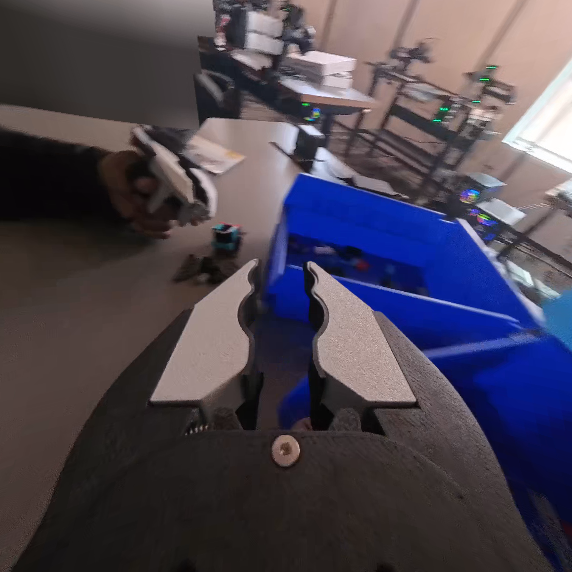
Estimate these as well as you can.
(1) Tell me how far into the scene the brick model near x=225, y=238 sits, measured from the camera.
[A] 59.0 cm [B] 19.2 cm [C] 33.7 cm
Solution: C
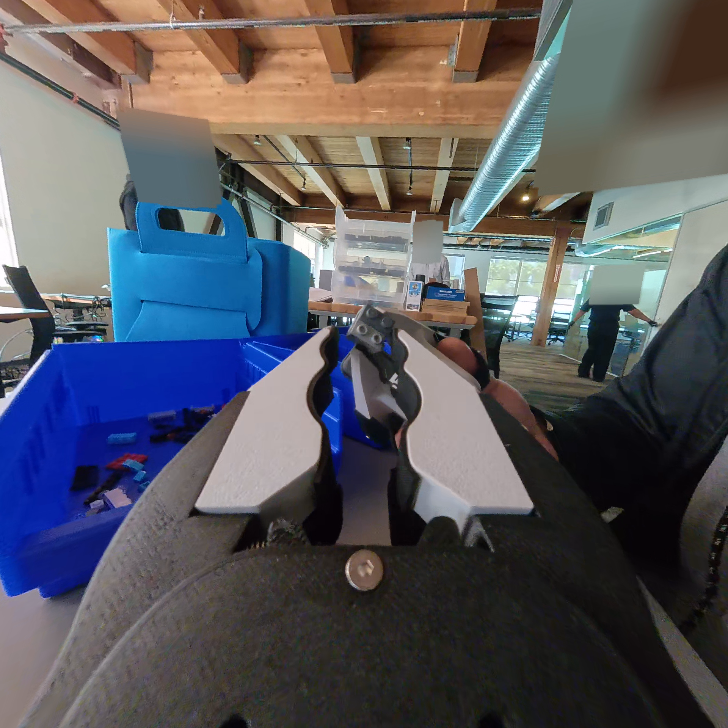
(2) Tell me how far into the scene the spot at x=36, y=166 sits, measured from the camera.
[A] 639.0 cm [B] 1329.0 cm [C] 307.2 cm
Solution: C
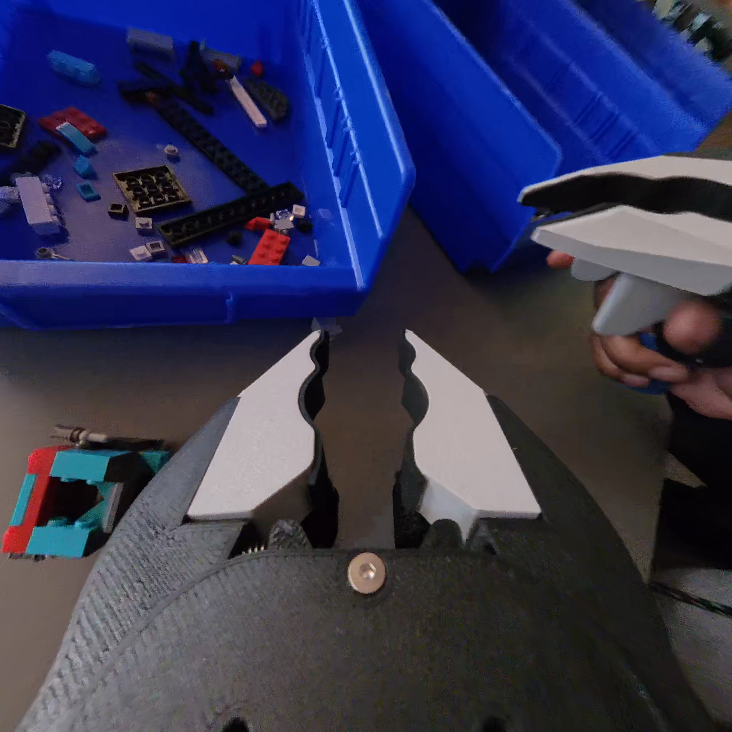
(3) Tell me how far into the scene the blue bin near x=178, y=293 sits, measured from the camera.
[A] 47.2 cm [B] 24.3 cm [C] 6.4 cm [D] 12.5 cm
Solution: D
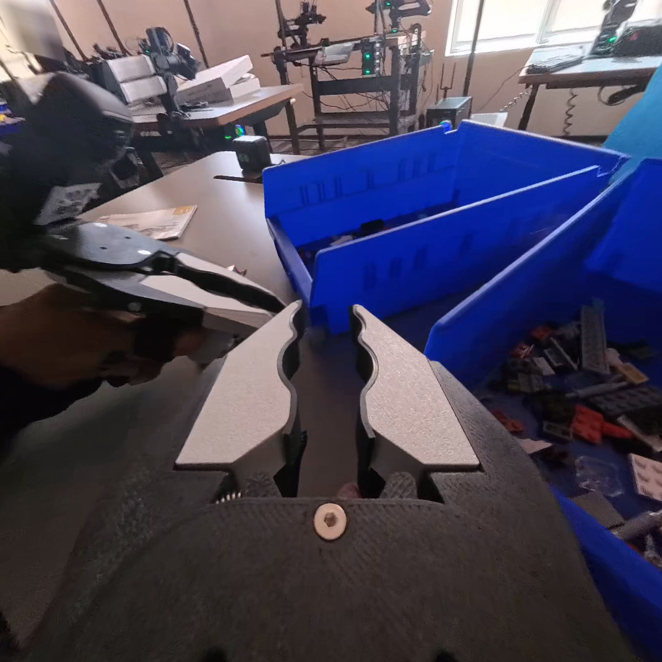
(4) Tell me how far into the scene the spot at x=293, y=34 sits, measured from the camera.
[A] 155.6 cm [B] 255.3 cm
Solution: B
